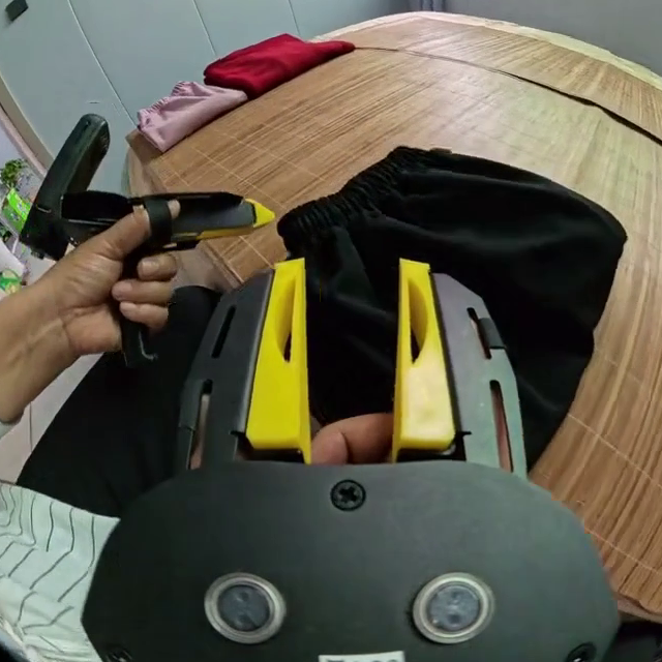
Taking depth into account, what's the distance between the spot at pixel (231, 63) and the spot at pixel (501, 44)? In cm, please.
89.4
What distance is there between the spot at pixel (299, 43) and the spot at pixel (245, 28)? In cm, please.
87.5
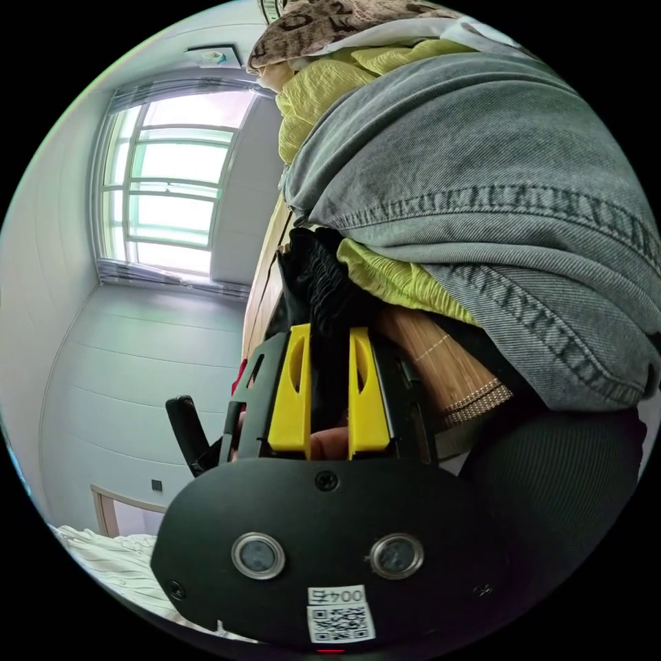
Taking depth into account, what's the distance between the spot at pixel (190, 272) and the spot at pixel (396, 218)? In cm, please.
319.0
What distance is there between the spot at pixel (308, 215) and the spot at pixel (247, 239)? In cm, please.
236.4
